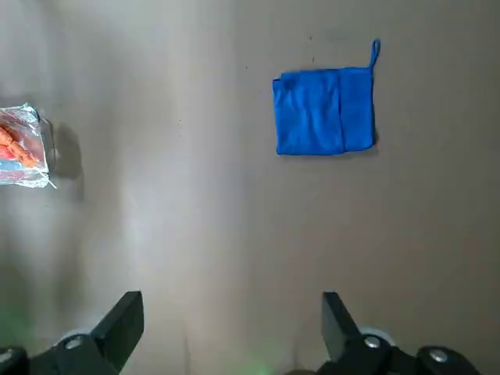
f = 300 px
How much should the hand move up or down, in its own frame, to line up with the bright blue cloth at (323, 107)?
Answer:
15.3 cm up.
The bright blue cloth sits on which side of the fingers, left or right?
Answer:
Right.
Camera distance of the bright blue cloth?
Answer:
53.0 cm.
